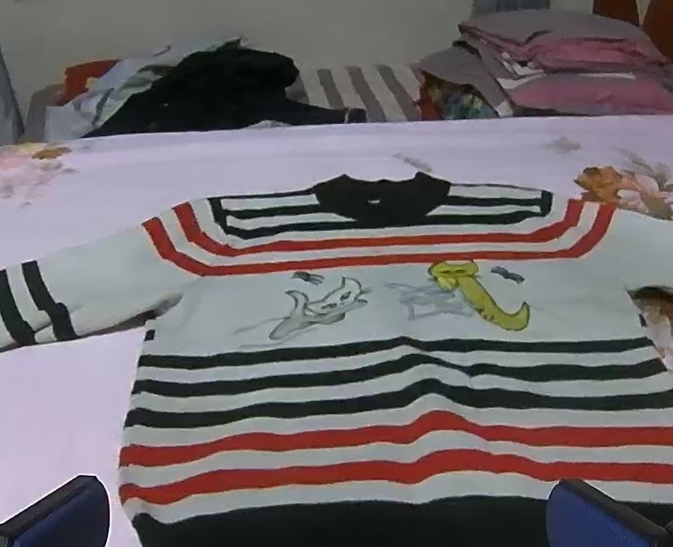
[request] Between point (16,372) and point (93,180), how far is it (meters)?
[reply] roughly 0.373 m
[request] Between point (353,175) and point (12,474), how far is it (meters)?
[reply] roughly 0.533 m
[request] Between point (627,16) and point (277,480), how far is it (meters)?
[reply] roughly 2.011 m
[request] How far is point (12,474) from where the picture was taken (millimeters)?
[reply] roughly 425 mm
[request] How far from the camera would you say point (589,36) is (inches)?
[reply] roughly 56.5 in
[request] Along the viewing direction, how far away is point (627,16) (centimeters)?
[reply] roughly 189.1 cm
